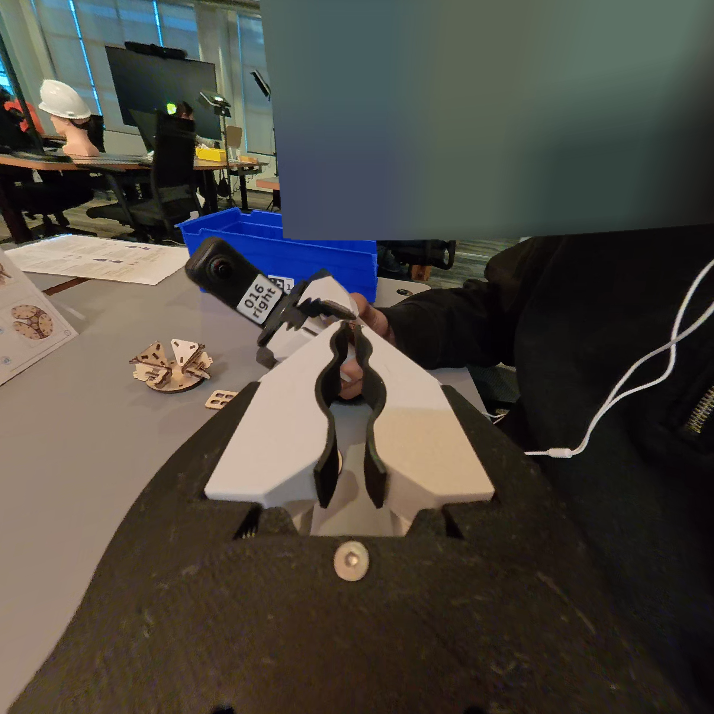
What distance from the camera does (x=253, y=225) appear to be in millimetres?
601

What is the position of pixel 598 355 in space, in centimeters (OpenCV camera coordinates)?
(17.5, -0.1, 21.7)

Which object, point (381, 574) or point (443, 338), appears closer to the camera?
point (381, 574)

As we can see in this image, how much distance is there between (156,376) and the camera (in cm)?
27.1

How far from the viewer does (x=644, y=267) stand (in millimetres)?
198

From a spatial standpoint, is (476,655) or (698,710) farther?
(698,710)

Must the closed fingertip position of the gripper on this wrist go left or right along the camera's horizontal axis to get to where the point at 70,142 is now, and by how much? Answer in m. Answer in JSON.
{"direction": "left", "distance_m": 1.891}

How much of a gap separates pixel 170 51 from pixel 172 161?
446.6cm

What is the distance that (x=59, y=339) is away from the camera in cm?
32.6

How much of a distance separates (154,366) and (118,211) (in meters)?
2.234

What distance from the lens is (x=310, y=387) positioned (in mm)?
94

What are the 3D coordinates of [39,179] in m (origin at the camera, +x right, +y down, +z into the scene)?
(-2.065, -1.155, 1.949)

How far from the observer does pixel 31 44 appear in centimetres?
489.7

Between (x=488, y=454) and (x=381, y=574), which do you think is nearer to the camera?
(x=381, y=574)

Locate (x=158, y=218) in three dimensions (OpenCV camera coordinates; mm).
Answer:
(-1241, -865, 1871)

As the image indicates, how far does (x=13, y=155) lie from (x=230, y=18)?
222.44 inches

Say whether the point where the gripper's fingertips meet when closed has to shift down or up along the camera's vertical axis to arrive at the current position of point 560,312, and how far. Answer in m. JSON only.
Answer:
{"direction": "up", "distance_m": 0.024}

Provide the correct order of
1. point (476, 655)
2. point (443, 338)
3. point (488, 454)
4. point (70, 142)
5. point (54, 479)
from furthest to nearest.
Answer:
point (70, 142) → point (443, 338) → point (54, 479) → point (488, 454) → point (476, 655)

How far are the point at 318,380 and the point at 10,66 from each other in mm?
2450

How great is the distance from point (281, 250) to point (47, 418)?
0.312 metres

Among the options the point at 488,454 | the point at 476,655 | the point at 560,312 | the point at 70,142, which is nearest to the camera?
the point at 476,655

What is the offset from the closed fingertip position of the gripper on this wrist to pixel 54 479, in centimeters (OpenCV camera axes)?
(-20.9, 9.9, 5.4)

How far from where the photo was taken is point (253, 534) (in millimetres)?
60

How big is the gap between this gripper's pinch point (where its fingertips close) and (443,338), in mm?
246

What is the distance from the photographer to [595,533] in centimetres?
18.0

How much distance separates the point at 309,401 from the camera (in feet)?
0.290
